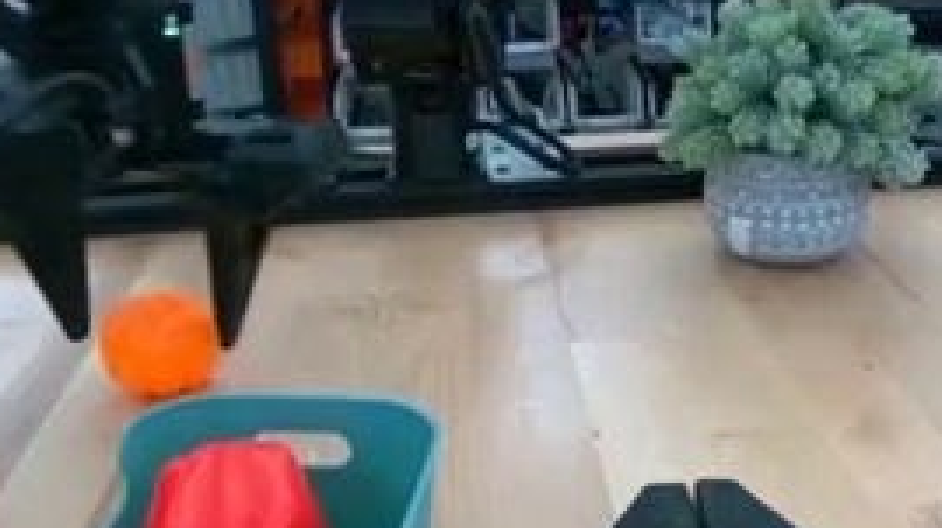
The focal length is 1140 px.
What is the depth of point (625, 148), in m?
0.789
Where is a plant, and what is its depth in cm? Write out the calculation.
Pixel: (807, 85)
Endpoints: (686, 75), (941, 94)
Size in the image = sqrt((941 - 686)**2 + (94 - 75)**2) = 256 px
Physical size ~ 13.5 cm
Distance from the camera = focal length * physical size / size in the image = 1140 * 13.5 / 256 = 60.1 cm
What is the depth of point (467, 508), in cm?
41.6
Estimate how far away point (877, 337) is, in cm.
54.1
